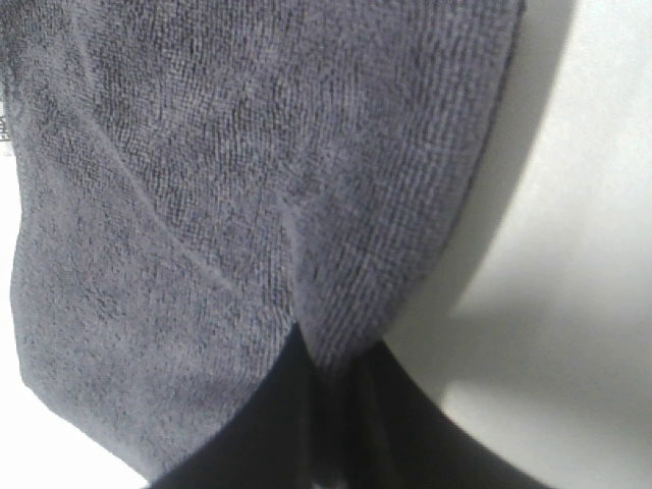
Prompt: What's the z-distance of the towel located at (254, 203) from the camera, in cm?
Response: 12 cm.

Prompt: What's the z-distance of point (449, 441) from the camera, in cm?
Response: 7 cm.

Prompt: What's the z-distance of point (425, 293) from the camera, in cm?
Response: 11 cm.

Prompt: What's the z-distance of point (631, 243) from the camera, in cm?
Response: 9 cm.

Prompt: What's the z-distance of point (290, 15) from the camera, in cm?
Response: 11 cm.

